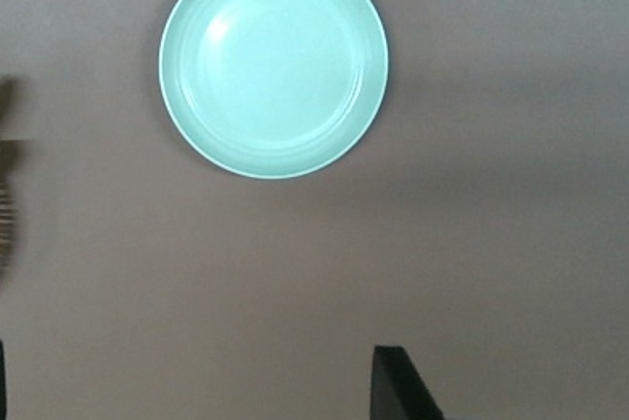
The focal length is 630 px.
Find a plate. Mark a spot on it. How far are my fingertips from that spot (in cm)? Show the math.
Where the fingertips would meet: pixel (189, 381), depth ≈ 16.4 cm
Plate: pixel (272, 49), depth ≈ 55.5 cm
Ahead = object depth − fingertip depth = 55.5 − 16.4 = 39.1 cm
Right of the fingertips ≈ 4.9 cm
Down from the fingertips ≈ -14.8 cm
Straight-line distance = √(ahead² + right² + down²) = √(39.1² + 4.9² + (-14.8)²) = 42.1 cm
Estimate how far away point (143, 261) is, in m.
0.60
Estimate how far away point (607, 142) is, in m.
0.57
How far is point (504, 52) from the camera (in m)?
0.56
